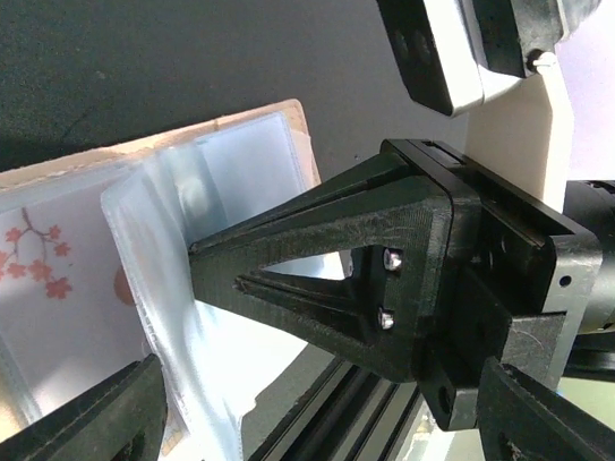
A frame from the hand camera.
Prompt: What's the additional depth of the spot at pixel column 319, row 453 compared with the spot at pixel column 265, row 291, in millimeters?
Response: Approximately 75 mm

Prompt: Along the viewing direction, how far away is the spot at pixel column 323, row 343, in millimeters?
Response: Approximately 143 mm

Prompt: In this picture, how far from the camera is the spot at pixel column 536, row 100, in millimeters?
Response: Approximately 117 mm

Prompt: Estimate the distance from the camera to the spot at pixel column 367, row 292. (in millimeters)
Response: Approximately 155 mm

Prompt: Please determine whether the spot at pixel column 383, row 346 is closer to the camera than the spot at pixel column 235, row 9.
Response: Yep

